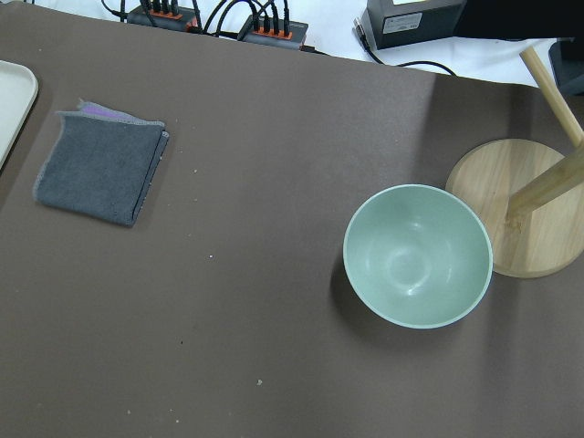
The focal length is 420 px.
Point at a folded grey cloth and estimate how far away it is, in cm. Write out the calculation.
Position in the image: (102, 169)
Edge pixels: (86, 215), (115, 111)
Span in the image = √((115 - 86)² + (215 - 111)²) = 108 px
True span ≈ 12.9 cm
Depth = focal length × true span / span in the image = 420 × 12.9 / 108 = 50.2 cm
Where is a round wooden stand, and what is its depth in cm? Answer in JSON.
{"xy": [516, 205], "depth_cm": 42.5}
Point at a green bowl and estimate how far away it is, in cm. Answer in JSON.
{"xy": [418, 255], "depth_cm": 43.3}
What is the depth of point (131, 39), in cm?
54.2
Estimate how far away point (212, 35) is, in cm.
62.4
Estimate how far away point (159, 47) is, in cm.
53.6
